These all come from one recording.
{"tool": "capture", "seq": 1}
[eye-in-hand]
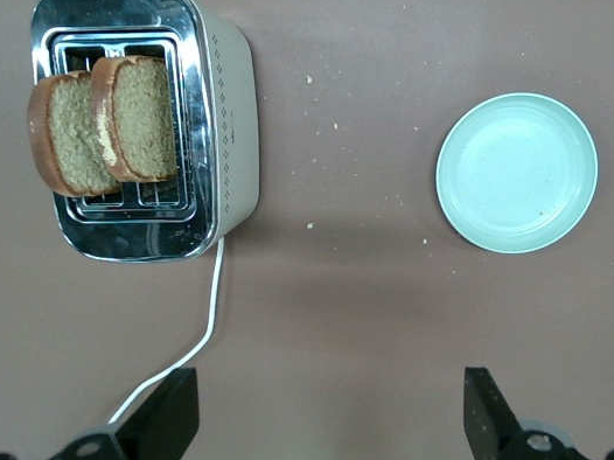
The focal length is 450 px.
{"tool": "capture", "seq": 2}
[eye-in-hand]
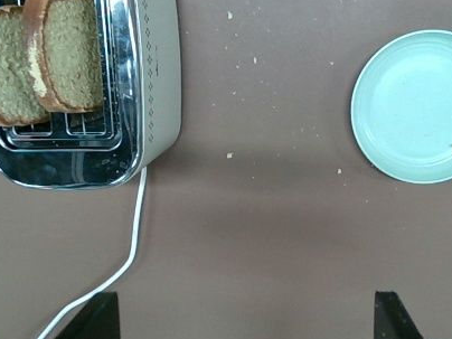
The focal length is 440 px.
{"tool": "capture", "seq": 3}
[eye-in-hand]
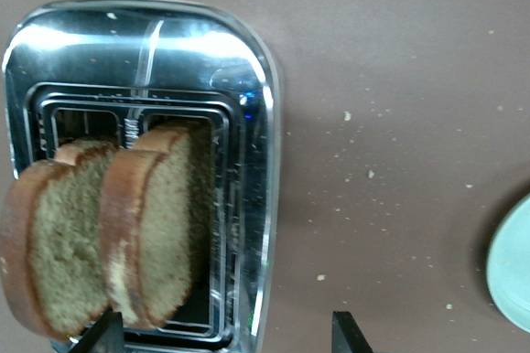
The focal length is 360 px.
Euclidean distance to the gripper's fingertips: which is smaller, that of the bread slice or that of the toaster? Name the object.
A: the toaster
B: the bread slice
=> B
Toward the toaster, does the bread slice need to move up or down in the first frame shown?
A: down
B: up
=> B
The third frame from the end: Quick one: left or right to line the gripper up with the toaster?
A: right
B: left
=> B
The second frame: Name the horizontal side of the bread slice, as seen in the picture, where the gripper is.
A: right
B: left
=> A
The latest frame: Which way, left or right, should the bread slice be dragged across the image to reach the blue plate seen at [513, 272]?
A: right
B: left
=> A
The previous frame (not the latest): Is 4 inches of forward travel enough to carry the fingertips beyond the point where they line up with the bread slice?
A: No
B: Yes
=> A
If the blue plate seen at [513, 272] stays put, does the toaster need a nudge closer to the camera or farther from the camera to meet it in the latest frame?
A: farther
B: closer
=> A
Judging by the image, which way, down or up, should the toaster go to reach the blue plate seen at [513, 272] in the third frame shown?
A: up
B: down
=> B
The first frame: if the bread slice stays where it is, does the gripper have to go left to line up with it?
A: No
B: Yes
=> B
